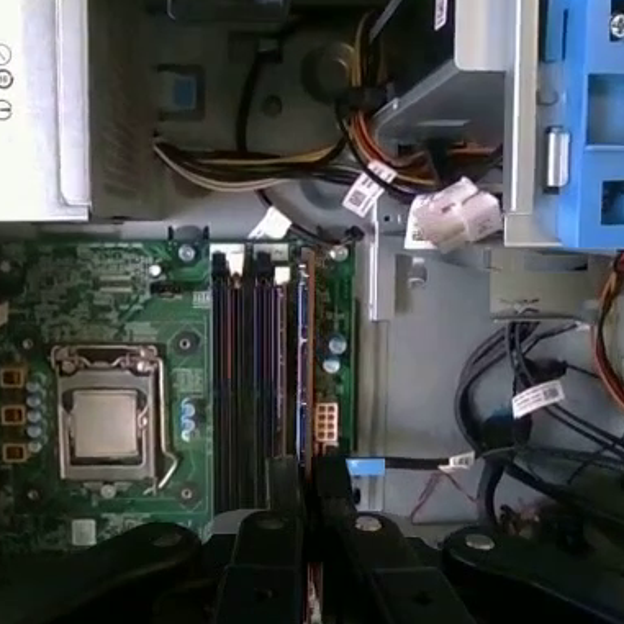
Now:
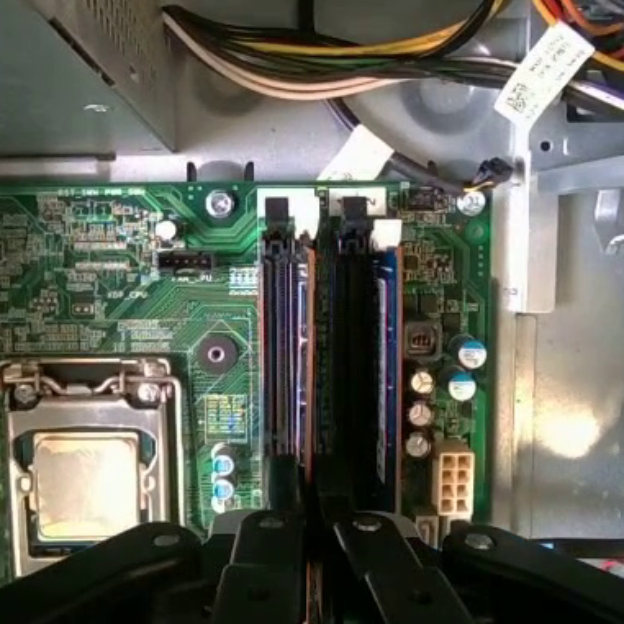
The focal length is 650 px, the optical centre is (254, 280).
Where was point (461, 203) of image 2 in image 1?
[333, 254]
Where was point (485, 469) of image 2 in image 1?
[353, 416]
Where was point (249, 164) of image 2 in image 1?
[206, 227]
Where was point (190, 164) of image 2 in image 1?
[170, 227]
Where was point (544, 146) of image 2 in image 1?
[386, 218]
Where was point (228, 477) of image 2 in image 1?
[191, 417]
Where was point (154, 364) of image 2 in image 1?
[147, 349]
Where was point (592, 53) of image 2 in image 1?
[396, 175]
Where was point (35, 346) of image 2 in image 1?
[74, 337]
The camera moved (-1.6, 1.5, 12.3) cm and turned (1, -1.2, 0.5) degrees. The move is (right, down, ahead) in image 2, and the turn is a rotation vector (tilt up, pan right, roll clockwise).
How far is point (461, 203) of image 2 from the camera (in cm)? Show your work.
In image 1: (333, 254)
Lens distortion: small
Corrected for the turn = (333, 254) rotated by (-1, 1.2, -0.5) degrees = (347, 265)
Shift in x = 347 − 461 = -114 px
Pixels from centre = 347 − 254 = 93 px
Depth = (focal length × move right − pixels from centre × move ahead) ÷ shift = (650 × (-1.6) − 93 × 12.3) ÷ (-114) = (-1040 − 1143.9) ÷ (-114) = -2183.9 ÷ (-114) = 19.2 cm
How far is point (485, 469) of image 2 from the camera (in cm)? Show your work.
In image 1: (353, 416)
Lens distortion: small
Corrected for the turn = (353, 416) rotated by (-1, 1.2, -0.5) degrees = (369, 427)
Shift in x = 369 − 485 = -116 px
Pixels from centre = 369 − 254 = 115 px
Depth = (focal length × move right − pixels from centre × move ahead) ÷ shift = (650 × (-1.6) − 115 × 12.3) ÷ (-116) = (-1040 − 1414.5) ÷ (-116) = -2454.5 ÷ (-116) = 21.2 cm
